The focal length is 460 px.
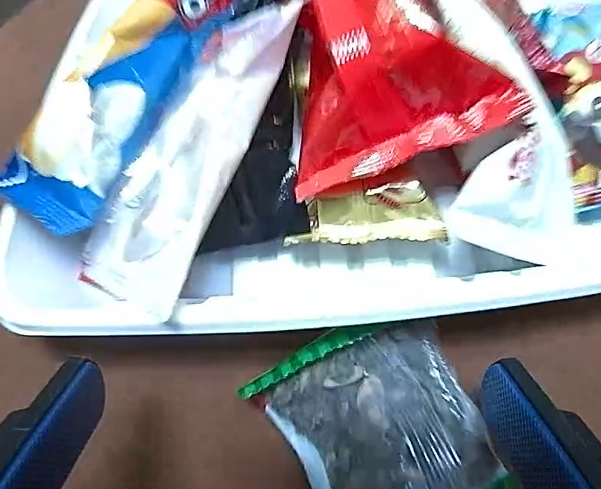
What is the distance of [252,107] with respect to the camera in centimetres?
14.9

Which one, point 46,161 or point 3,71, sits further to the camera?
point 3,71

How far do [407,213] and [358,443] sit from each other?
74mm

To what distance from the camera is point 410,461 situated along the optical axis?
0.406 feet

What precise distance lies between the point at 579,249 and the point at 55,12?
0.37m

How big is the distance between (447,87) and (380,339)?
0.08 m

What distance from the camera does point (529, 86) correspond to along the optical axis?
13.4cm

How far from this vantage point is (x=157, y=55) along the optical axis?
155mm

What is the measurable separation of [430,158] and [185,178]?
8.0 centimetres

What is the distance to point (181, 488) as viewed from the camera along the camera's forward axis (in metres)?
0.14

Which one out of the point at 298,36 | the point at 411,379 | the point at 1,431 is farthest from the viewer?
the point at 298,36

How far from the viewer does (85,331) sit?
0.451 feet

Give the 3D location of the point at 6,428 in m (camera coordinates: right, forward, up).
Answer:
(-0.058, 0.073, -0.037)

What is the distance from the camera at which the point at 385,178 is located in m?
0.15

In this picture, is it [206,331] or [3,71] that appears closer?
[206,331]

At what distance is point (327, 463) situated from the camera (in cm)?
13.0

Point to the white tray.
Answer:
(455, 287)

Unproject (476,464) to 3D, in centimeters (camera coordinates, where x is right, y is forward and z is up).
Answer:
(5.3, 12.1, -6.6)
